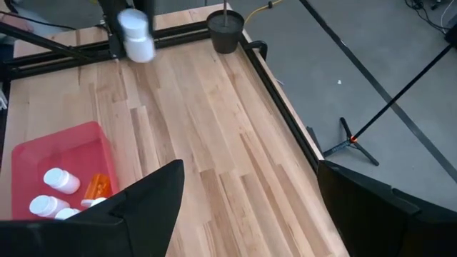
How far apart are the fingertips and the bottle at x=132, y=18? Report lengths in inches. 11.7
